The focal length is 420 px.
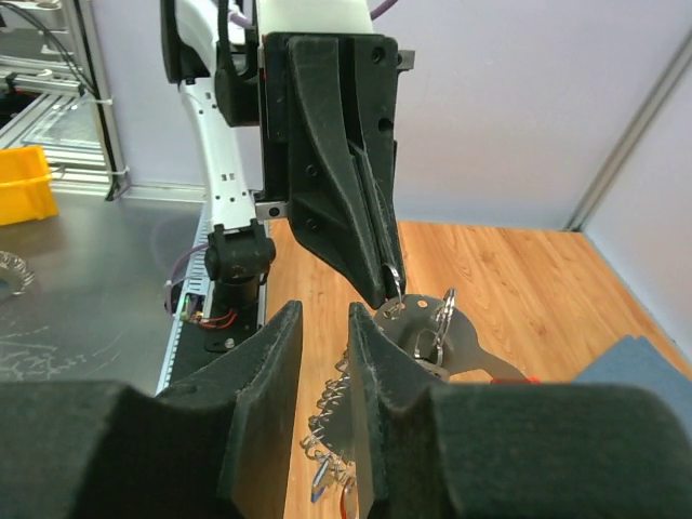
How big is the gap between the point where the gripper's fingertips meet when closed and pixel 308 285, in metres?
0.56

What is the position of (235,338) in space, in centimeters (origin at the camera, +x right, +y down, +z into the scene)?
(-15.2, 11.7, 59.5)

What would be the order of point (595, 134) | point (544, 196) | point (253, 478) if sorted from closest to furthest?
point (253, 478) < point (595, 134) < point (544, 196)

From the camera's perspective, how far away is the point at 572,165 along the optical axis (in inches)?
35.78

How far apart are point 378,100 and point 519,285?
685 millimetres

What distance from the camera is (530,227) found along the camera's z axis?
1013 mm

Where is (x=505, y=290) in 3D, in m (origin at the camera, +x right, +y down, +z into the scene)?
(0.300, 0.062, 0.775)

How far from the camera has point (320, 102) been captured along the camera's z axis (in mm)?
186

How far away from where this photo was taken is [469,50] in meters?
0.73

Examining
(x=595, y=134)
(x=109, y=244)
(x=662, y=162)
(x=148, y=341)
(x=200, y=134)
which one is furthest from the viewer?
(x=595, y=134)

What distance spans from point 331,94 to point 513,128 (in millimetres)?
758

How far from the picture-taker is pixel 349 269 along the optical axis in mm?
197

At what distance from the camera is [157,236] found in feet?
2.42

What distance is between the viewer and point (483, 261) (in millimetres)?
830

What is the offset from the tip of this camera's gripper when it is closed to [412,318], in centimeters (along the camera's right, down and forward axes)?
(3.5, 0.6, 2.3)

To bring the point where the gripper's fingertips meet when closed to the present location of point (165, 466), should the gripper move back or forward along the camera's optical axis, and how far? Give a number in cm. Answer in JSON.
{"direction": "back", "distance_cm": 10.1}

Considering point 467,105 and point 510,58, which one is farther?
point 467,105

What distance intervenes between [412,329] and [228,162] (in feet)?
1.42

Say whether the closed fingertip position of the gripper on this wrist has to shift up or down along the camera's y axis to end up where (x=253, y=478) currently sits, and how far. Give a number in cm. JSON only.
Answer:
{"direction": "down", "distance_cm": 2.2}

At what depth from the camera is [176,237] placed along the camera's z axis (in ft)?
2.44

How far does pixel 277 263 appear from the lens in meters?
0.73

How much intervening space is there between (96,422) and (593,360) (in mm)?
786

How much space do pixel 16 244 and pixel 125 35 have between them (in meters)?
0.38

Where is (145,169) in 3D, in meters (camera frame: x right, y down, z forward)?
(-0.386, -0.171, 0.819)

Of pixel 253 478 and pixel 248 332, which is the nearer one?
pixel 253 478

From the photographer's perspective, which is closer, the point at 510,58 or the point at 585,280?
the point at 510,58

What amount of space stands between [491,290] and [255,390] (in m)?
0.75
